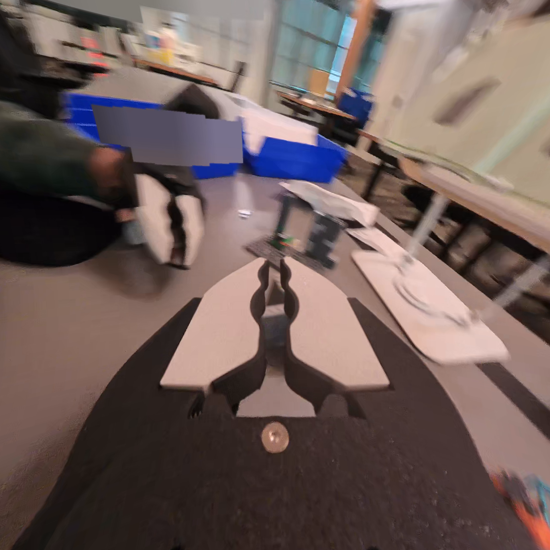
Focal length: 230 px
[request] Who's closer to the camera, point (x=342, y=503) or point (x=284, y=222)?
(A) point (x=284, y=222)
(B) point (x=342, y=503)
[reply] B
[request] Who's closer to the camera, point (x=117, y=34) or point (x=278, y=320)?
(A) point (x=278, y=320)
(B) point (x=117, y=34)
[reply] A
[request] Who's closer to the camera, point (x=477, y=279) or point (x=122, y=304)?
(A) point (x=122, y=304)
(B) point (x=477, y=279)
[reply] A
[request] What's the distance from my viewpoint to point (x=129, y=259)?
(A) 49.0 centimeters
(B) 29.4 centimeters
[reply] B
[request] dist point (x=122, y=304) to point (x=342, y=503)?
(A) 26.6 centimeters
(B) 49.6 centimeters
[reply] A
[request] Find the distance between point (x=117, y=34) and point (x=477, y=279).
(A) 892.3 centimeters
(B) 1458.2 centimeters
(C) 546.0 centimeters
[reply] C
